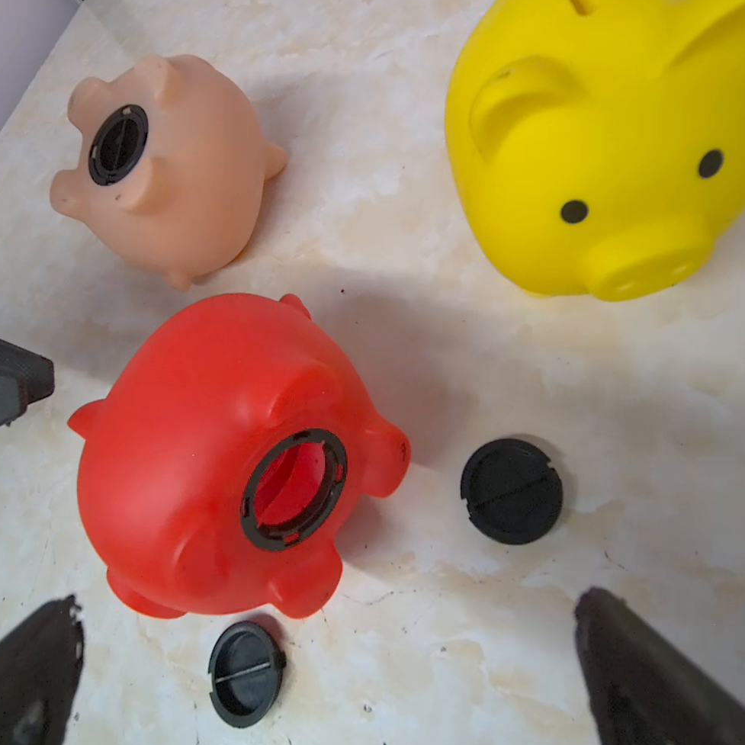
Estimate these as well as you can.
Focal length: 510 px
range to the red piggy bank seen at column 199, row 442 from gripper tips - 3 inches
